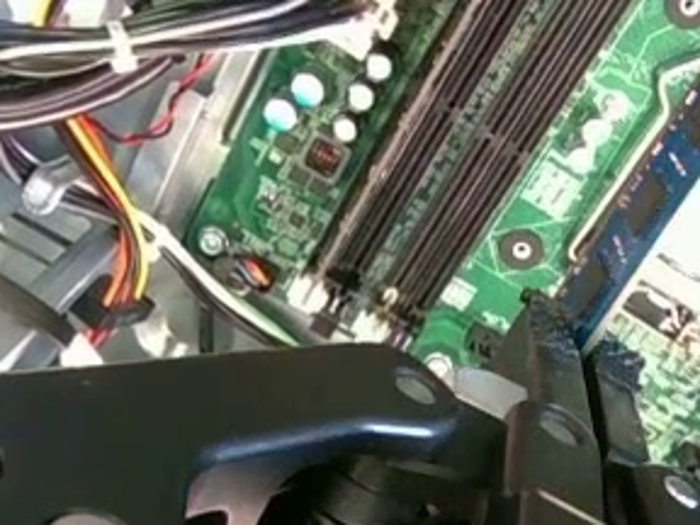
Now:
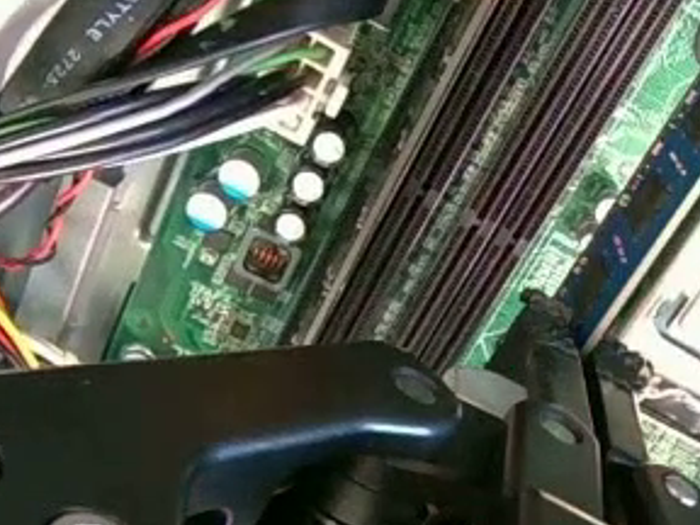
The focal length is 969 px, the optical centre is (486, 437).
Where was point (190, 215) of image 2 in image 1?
[267, 117]
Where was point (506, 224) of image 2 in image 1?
[512, 139]
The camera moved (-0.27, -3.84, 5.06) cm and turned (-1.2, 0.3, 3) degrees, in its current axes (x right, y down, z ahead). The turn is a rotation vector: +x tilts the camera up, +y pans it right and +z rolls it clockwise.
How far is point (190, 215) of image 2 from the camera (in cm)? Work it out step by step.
In image 1: (267, 117)
Lens distortion: small
Without the rotation = (267, 117) rotated by (1.2, -0.3, -3) degrees = (243, 106)
Shift in y = 106 − 215 = -109 px
Pixels from centre = 106 − 437 = -331 px
Depth = (focal length × move down − pixels from centre × move ahead) ÷ shift = (969 × (-3.84) − (-331) × 5.06) ÷ (-109) = (-3720.96 − (-1674.86)) ÷ (-109) = -2046.1 ÷ (-109) = 18.8 cm
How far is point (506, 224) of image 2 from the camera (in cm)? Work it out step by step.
In image 1: (512, 139)
Lens distortion: small
Without the rotation = (512, 139) rotated by (1.2, -0.3, -3) degrees = (491, 116)
Shift in y = 116 − 224 = -108 px
Pixels from centre = 116 − 437 = -321 px
Depth = (focal length × move down − pixels from centre × move ahead) ÷ shift = (969 × (-3.84) − (-321) × 5.06) ÷ (-108) = (-3720.96 − (-1624.26)) ÷ (-108) = -2096.7 ÷ (-108) = 19.4 cm
